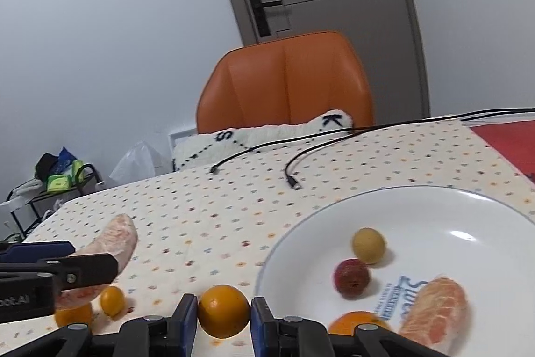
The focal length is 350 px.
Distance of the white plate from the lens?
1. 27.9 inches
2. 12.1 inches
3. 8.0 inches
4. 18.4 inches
3
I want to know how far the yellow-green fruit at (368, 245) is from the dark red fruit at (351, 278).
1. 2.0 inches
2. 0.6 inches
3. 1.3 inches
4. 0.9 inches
3
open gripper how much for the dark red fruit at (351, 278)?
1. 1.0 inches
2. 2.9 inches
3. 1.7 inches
1
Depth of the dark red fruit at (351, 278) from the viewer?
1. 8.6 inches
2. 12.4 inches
1
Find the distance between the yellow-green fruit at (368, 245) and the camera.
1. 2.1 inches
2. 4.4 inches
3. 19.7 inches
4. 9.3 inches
4
